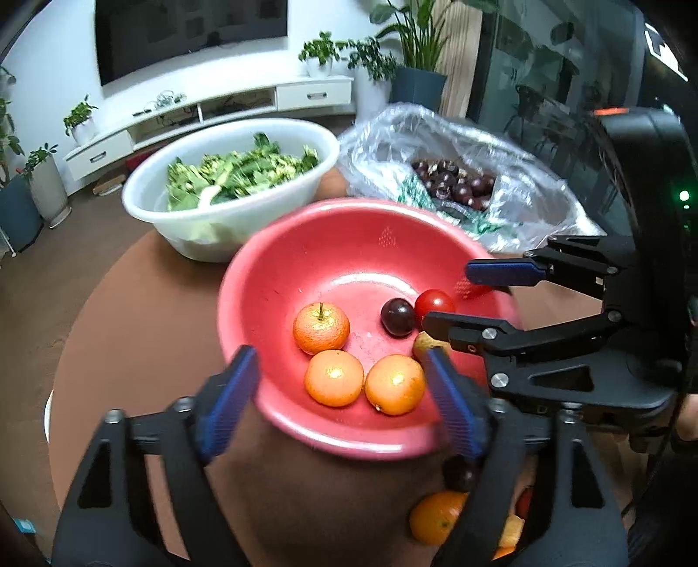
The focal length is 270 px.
Give me the range from the camera to point (206, 419). Measure in centimeters. Just the number. 6.6
Is a red bowl in the frame? yes
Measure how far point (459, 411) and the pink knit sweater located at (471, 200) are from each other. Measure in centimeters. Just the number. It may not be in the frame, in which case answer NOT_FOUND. NOT_FOUND
What is the true 3D distance from point (500, 97) to point (529, 160) (centimeters)? Just the number. 262.7
Let me know the depth of the dark plum located at (397, 317). Measure in centimeters. Just the number. It may not be in the frame, in which case answer NOT_FOUND. 18.9
